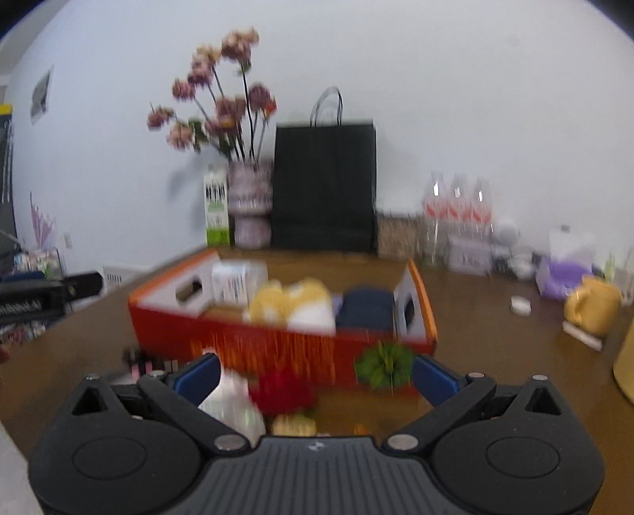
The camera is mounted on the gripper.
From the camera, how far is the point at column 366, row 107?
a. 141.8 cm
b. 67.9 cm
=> b
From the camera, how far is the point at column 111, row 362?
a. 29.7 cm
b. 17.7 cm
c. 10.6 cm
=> a
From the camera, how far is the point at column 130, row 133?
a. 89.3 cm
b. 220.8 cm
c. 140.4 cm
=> a
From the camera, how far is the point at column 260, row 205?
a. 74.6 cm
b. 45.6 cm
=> a
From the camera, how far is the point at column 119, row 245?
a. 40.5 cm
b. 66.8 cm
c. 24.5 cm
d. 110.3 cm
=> d
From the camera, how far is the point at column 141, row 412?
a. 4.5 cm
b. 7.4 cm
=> b
